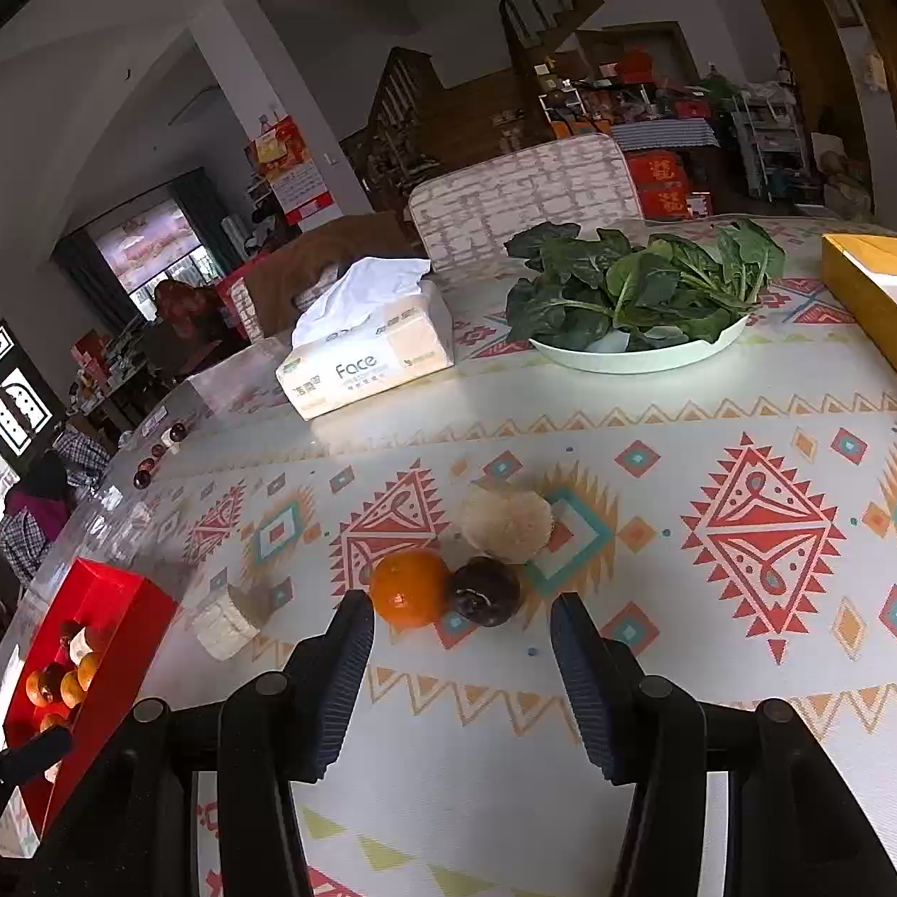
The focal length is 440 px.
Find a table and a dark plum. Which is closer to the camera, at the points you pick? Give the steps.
Table: pixel (761, 680), depth: about 11.0 cm
Dark plum: pixel (485, 591), depth: about 15.7 cm
Depths: 11.0 < 15.7
Closer: table
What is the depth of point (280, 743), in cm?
6.3
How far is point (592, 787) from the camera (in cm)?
11.1
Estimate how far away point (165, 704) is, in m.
0.063
